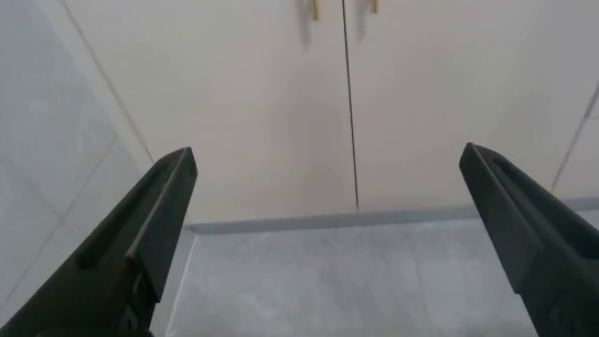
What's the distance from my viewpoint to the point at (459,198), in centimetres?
Approx. 80.0 centimetres

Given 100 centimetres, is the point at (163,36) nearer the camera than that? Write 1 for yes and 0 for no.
1

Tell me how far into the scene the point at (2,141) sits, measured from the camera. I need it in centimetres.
Approx. 47.1 centimetres

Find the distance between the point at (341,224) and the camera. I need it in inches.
Approx. 37.4 inches

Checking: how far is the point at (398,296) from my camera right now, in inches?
Approx. 32.1 inches

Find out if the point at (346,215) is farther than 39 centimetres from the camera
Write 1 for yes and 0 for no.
1

